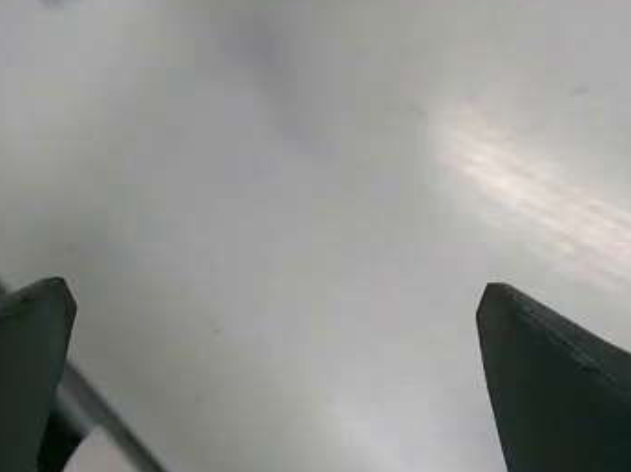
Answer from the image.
How far into the scene is point (x=26, y=372), counting from the camera? Answer in a sentence.
Answer: From the viewpoint of this photo, point (x=26, y=372) is 12.8 cm away.
What distance is point (x=310, y=425) from the camera at? Answer in a sentence.
Answer: The scene depth at point (x=310, y=425) is 35.8 cm.
what depth is point (x=334, y=341) at
Answer in a sentence.
Answer: Point (x=334, y=341) is at a depth of 35.8 cm.
How far into the scene is point (x=301, y=144), counting from the camera? Answer in a sentence.
Answer: The distance between the lens and point (x=301, y=144) is 38.4 cm.
Distance between point (x=310, y=425) and point (x=334, y=341) please
Answer in a sentence.
Answer: Between point (x=310, y=425) and point (x=334, y=341), the distance is 4.3 cm.
